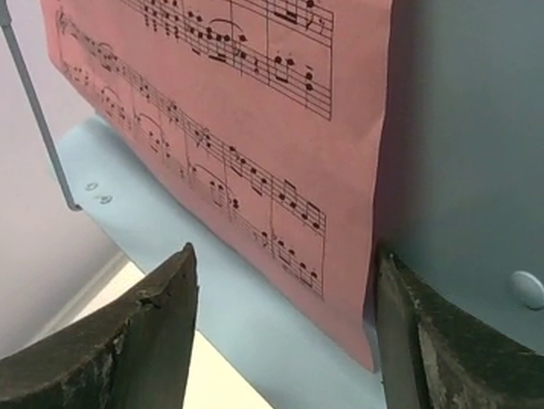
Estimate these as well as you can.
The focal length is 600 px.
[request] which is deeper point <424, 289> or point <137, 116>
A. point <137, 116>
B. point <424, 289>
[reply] A.
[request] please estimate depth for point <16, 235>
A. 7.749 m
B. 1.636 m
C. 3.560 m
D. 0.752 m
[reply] D.
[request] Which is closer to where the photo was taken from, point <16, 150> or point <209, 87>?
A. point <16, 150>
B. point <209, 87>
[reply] B.
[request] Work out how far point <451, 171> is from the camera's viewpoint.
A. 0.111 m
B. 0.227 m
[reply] A.
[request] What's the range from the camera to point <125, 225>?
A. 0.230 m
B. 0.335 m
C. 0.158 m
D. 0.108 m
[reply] A.
